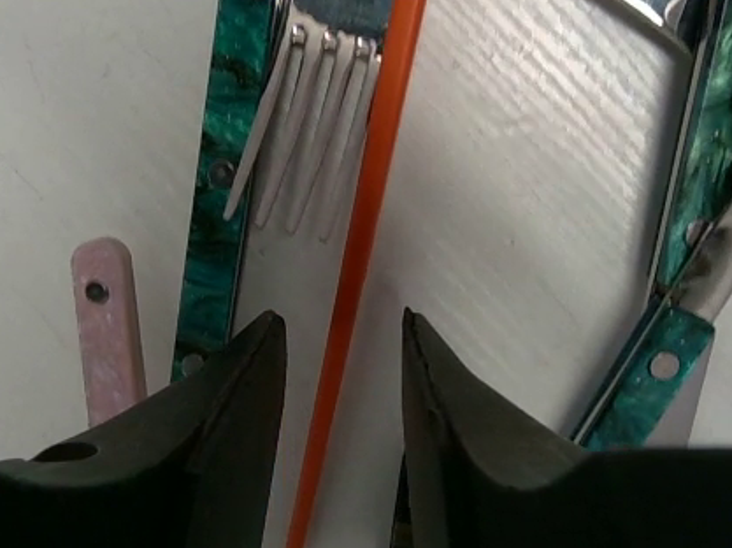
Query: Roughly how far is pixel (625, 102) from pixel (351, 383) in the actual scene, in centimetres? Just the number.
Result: 8.9
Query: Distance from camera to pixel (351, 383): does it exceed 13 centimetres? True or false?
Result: True.
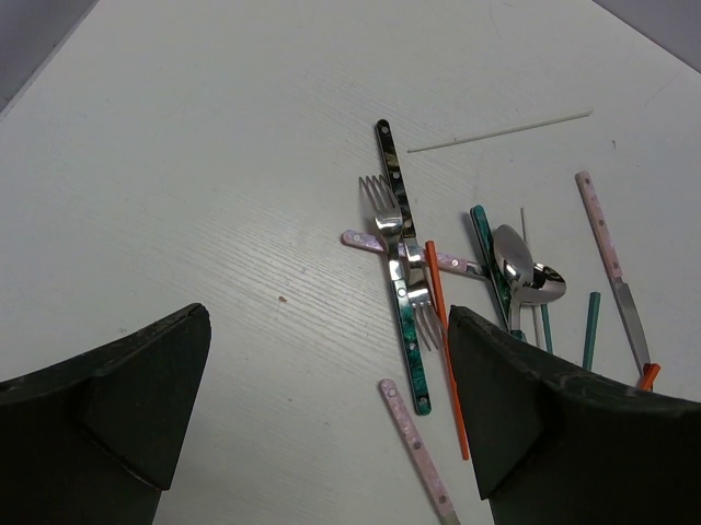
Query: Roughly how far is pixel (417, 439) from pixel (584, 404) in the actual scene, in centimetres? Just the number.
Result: 30.5
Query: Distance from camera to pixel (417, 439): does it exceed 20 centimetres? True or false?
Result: True.
